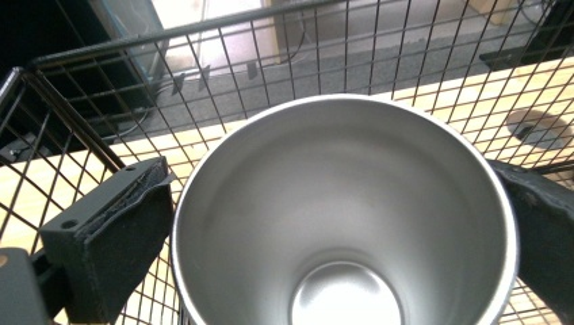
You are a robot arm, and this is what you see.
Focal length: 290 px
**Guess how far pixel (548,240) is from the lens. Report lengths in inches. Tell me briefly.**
Seen from the camera, pixel (548,240) lies at a depth of 2.5in.

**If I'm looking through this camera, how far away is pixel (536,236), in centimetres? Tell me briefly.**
The range from the camera to pixel (536,236) is 6.5cm.

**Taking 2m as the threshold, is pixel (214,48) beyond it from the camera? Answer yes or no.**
no

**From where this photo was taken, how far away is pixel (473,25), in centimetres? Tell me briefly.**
From the lens, pixel (473,25) is about 156.2cm away.

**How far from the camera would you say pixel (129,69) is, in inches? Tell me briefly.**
Relative to the camera, pixel (129,69) sits at a depth of 46.1in.

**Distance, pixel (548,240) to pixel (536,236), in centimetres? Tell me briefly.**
Pixel (536,236) lies at a distance from pixel (548,240) of about 0.3cm.

